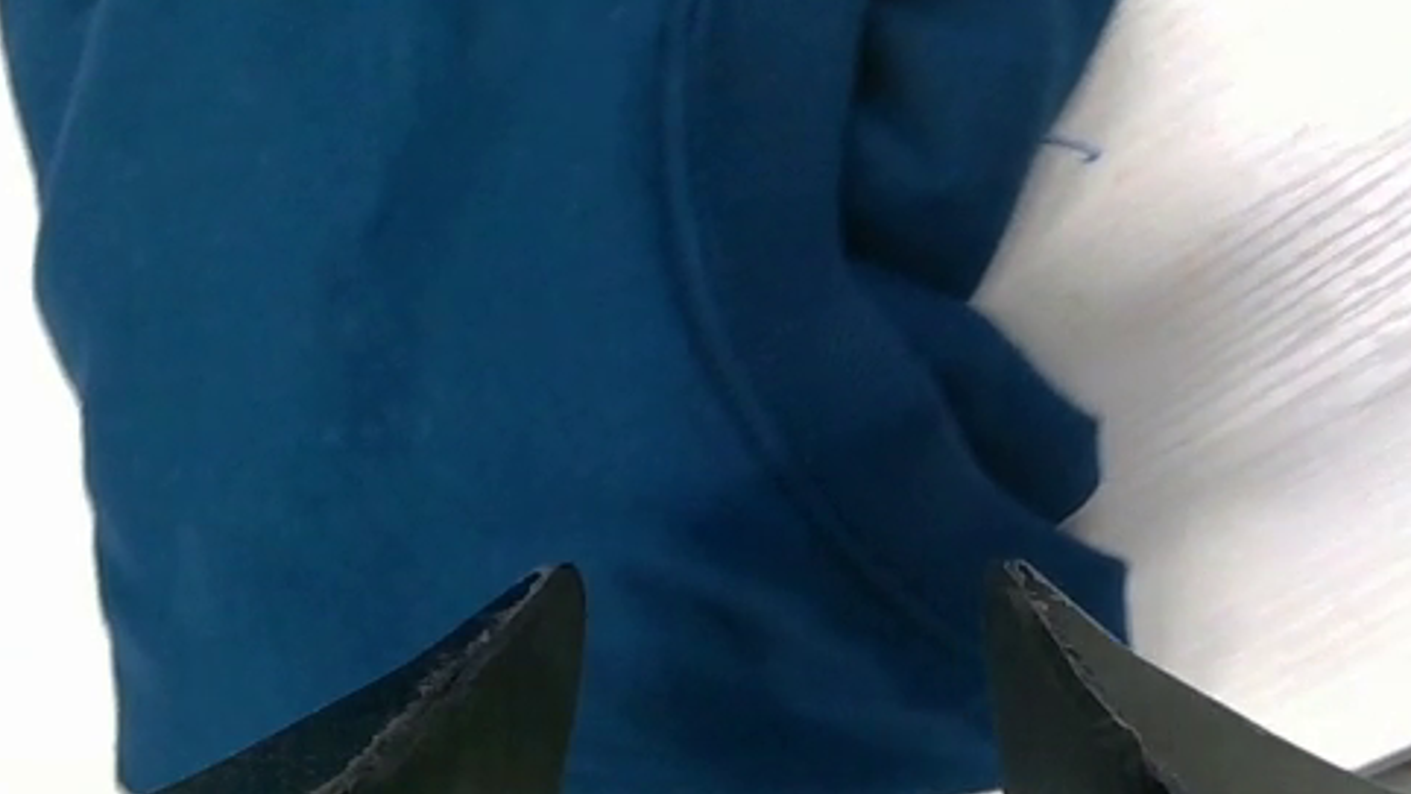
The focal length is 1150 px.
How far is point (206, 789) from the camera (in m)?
0.08
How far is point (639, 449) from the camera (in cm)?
17.3
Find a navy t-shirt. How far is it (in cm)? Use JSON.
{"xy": [481, 271], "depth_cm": 17.3}
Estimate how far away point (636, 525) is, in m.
0.18
